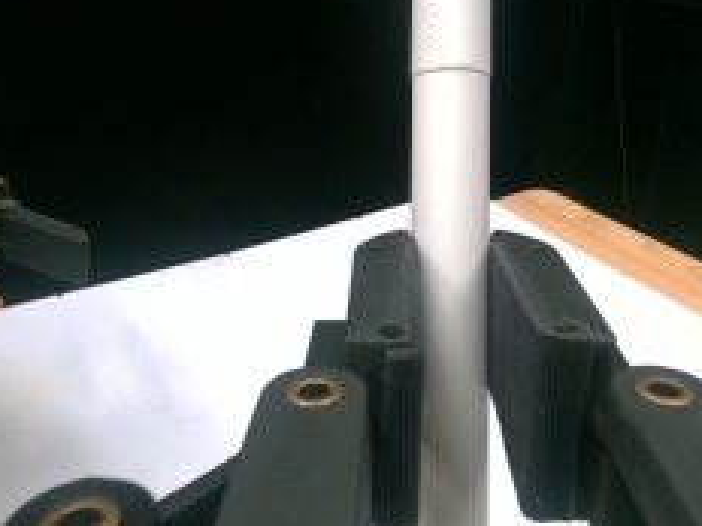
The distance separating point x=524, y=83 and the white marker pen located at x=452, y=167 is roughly 1327 mm.
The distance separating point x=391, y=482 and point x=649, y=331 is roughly 412 mm.
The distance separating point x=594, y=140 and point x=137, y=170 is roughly 1039 mm.
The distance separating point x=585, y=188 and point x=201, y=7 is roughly 1007 mm.
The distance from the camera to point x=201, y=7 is 881 mm.
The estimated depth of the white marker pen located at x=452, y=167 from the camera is 87 mm.
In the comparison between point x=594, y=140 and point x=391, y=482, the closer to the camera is point x=391, y=482.
